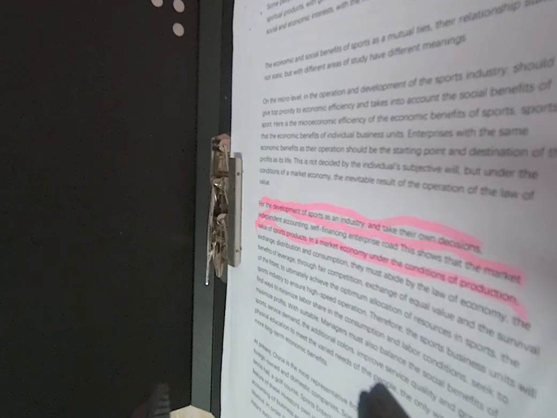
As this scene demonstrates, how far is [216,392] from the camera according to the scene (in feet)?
0.912

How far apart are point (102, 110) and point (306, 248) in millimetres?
145

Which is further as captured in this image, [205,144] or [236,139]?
[205,144]

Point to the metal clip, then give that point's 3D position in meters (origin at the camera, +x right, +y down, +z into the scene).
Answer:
(224, 210), at (-0.039, 0.001, 0.251)

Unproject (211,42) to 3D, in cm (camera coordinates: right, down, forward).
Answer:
(-4.8, -11.1, 25.1)

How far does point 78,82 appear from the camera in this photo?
20.2 centimetres

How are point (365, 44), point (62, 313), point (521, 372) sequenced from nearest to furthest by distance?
point (521, 372), point (365, 44), point (62, 313)

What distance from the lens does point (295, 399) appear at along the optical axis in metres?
0.211

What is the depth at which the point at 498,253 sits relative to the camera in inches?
5.09

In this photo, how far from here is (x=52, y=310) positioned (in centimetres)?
20.8

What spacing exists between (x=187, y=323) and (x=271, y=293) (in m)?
0.091

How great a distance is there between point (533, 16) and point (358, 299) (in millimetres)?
121

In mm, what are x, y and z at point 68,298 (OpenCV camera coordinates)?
(-127, 50, 213)

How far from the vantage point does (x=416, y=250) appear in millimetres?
151

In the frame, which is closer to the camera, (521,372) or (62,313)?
(521,372)

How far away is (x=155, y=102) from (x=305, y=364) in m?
0.179

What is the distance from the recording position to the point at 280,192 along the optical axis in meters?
0.209

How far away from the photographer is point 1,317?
19.2cm
